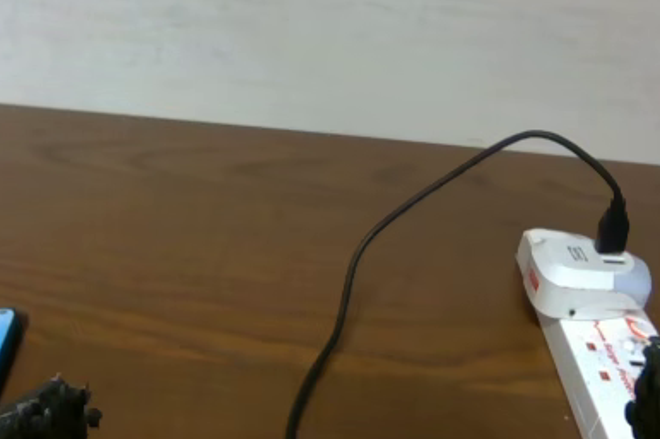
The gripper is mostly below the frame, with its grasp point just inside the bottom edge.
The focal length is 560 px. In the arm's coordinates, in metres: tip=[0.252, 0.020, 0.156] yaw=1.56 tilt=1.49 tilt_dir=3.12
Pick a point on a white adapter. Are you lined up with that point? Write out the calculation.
White adapter: pixel (589, 287)
Spot straight below the gripper: below the image
Error right in the image: about 0.151 m
Error up in the image: about 0.193 m
Image right, in the arm's axes = (cos(yaw), sin(yaw)) = (cos(1.56), sin(1.56)) = (0.011, 1.000)
Image up, in the arm's axes = (-sin(yaw), cos(yaw)) = (-1.000, 0.011)
Move = error right * image right + error up * image up = 0.151 * (0.011, 1.000) + 0.193 * (-1.000, 0.011) = (-0.191, 0.153) m
Target = tip + move = (0.252, 0.020) + (-0.191, 0.153) = (0.061, 0.173) m
Length of the move = sqrt((-0.191)^2 + 0.153^2) = 0.245 m
Lined up (within 0.02 m)? 0.245 >= 0.02, so no
